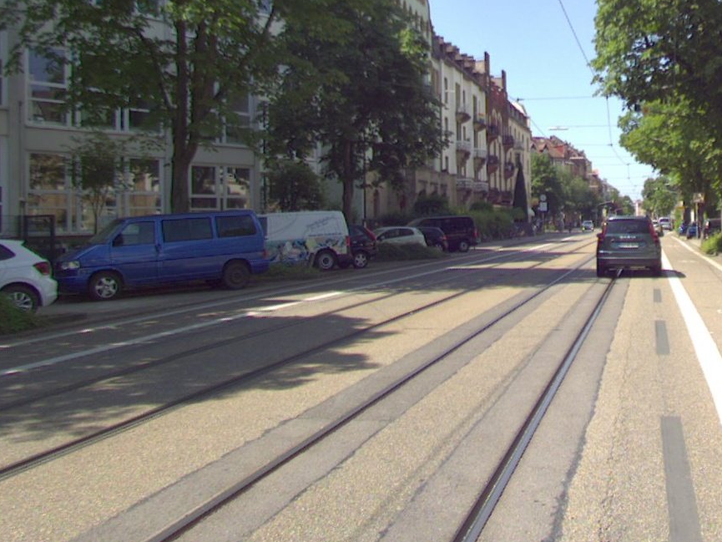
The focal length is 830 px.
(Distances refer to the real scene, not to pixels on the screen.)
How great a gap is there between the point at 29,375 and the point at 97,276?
1087 centimetres

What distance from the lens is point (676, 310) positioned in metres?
13.7

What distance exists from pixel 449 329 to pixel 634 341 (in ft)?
9.14

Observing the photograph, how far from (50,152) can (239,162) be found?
927 centimetres

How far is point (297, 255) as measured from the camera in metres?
26.7

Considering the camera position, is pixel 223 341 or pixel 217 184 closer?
pixel 223 341

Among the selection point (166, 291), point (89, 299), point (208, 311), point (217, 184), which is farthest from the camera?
point (217, 184)

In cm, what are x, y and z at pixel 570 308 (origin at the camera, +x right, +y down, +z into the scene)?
(373, 67, 1453)

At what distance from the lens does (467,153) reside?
255 feet

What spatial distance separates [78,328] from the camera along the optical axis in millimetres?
14917

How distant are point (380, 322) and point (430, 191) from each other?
49.3 metres

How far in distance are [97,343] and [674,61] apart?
28.3 metres

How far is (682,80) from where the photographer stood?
34.8 m

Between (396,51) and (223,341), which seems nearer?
(223,341)

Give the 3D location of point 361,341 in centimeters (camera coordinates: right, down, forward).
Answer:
(4, 87, 1114)

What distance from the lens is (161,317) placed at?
16216mm

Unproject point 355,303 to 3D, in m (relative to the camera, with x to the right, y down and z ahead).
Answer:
(-0.04, 0.63, 17.09)

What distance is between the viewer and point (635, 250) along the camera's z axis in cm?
2007

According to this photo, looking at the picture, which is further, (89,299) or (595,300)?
(89,299)

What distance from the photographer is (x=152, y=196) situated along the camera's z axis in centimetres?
3516

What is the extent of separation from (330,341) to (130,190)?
67.2 ft

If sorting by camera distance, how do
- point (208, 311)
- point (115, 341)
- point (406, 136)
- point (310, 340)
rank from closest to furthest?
point (310, 340) < point (115, 341) < point (208, 311) < point (406, 136)

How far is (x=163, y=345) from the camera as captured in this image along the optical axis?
11.7m
